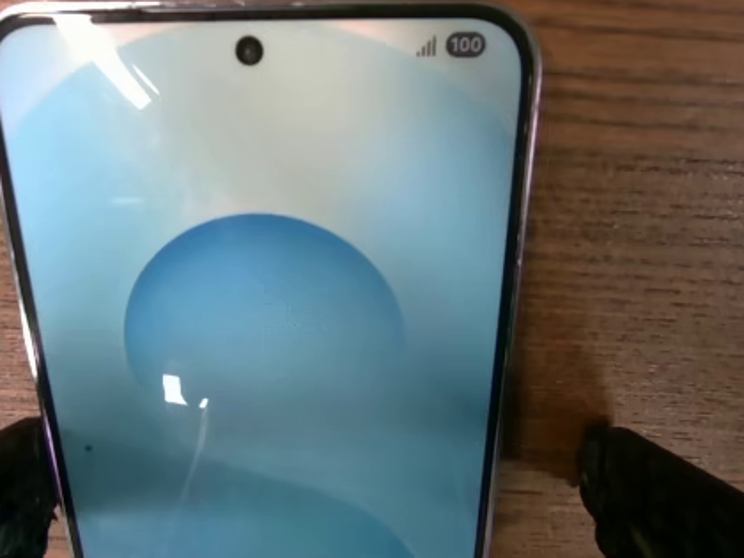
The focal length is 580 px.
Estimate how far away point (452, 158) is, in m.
0.077
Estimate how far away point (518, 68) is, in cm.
7.4
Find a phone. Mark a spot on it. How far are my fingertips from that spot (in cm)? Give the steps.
Where the fingertips would meet: pixel (325, 455), depth ≈ 9.5 cm
Phone: pixel (264, 153), depth ≈ 7.6 cm
Forward = object depth - fingertip depth = 7.6 - 9.5 = -1.9 cm
Right of the fingertips ≈ -0.8 cm
Down from the fingertips ≈ -4.7 cm
Total distance = √(forward² + right² + down²) = √((-1.9)² + (-0.8)² + (-4.7)²) = 5.1 cm
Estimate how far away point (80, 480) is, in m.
0.093
